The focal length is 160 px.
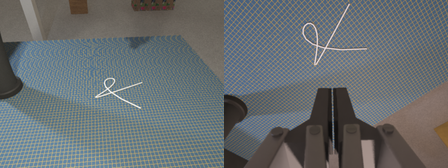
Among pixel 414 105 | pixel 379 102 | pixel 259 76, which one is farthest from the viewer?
pixel 414 105

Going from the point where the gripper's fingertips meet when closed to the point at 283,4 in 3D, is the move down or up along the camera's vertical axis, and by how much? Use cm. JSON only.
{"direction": "up", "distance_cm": 17.8}

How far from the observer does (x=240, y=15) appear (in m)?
0.329

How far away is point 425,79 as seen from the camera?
0.432 m

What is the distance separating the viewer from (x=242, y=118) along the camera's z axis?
0.442 m

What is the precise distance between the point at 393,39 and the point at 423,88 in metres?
0.181

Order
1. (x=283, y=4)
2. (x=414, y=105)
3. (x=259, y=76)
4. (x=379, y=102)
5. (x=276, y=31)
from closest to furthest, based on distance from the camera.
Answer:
(x=283, y=4) < (x=276, y=31) < (x=259, y=76) < (x=379, y=102) < (x=414, y=105)

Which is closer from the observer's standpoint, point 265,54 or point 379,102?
point 265,54

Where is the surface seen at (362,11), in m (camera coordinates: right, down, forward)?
(0.057, -0.157, 0.338)

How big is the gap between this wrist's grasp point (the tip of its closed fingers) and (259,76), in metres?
0.356

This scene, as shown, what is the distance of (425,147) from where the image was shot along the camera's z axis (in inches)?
65.70

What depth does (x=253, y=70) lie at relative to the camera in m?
0.392

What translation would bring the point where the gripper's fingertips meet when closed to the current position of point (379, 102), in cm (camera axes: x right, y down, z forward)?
(13.1, 4.1, 35.8)

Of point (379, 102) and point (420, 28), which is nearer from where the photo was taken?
point (420, 28)

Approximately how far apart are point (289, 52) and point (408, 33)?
287mm

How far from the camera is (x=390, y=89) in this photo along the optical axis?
17.43 inches

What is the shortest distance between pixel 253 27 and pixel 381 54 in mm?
305

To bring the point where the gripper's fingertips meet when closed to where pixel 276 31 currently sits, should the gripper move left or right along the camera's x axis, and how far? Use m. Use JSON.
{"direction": "left", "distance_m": 0.132}

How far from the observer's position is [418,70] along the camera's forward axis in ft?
1.365

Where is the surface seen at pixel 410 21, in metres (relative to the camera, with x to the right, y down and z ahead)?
(0.170, -0.143, 0.353)

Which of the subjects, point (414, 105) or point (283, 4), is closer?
point (283, 4)

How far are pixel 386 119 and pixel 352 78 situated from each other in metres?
1.161

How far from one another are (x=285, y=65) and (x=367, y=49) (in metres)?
0.206

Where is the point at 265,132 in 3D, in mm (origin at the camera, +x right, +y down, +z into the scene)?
(-226, 153, 497)

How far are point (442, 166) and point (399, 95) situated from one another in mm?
2019

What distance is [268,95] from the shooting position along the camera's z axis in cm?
43.2

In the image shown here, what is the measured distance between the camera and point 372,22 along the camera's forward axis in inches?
13.81
